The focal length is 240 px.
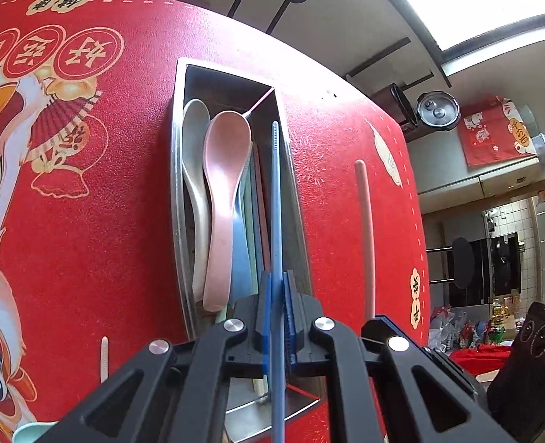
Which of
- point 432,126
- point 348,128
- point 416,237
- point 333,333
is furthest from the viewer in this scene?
point 432,126

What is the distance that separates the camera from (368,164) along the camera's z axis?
34.5cm

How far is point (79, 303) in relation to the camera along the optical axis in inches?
4.30

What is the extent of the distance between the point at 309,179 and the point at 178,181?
0.520ft

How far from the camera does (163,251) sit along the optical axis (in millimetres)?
153

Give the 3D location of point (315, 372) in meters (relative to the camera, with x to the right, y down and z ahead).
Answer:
(0.014, 0.051, 0.068)

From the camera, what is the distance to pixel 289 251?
0.599 feet

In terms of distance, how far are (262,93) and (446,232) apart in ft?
11.703

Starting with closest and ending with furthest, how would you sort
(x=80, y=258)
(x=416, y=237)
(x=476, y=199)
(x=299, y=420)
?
1. (x=80, y=258)
2. (x=299, y=420)
3. (x=416, y=237)
4. (x=476, y=199)

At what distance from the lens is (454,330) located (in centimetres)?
208.9

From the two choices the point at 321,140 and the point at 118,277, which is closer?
the point at 118,277

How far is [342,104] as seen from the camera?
341 millimetres

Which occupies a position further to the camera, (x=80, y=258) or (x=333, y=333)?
(x=80, y=258)

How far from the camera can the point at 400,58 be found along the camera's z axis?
94.9 cm

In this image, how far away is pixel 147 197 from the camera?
0.153 meters

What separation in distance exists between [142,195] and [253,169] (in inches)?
3.84

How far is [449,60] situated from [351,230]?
5.430 feet

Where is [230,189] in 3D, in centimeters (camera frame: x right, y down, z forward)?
(-3.1, -2.3, 16.9)

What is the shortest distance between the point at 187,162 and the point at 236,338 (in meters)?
0.128

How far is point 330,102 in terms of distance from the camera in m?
0.319

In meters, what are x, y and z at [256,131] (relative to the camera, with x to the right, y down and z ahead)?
(-0.016, -0.086, 0.216)

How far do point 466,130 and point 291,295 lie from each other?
1.826 m

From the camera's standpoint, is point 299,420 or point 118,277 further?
point 299,420
